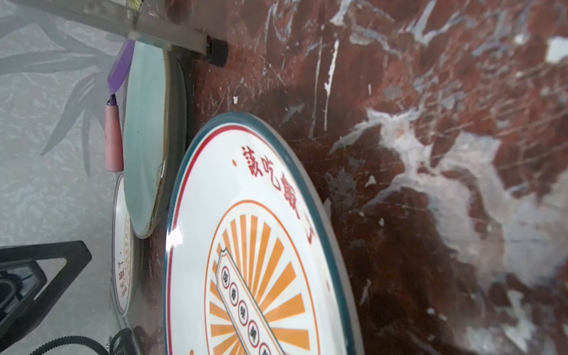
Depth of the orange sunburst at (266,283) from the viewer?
Roughly 154 mm.

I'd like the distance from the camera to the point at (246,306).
Roughly 170 mm.

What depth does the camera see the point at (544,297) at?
Roughly 61 mm.

